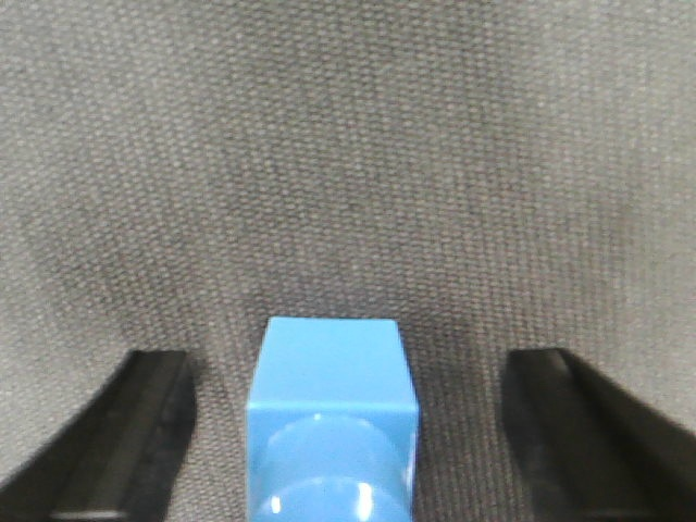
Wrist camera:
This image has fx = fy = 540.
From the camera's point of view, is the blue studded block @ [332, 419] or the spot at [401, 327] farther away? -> the spot at [401, 327]
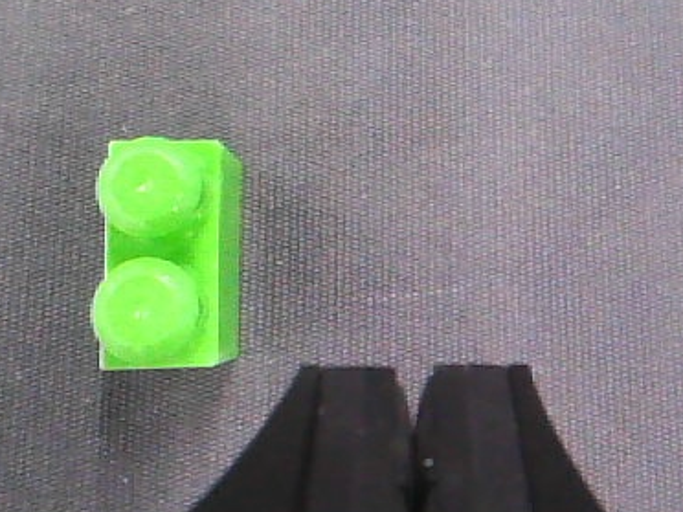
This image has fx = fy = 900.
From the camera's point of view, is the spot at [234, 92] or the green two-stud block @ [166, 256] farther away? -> the spot at [234, 92]
